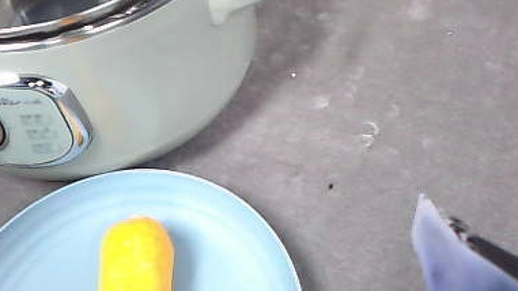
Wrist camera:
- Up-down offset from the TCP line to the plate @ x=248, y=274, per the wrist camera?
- Down: 5.7 in.
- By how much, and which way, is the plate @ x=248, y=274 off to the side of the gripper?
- Right: 0.9 in.
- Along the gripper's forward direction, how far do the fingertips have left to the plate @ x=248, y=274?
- 7.1 in.
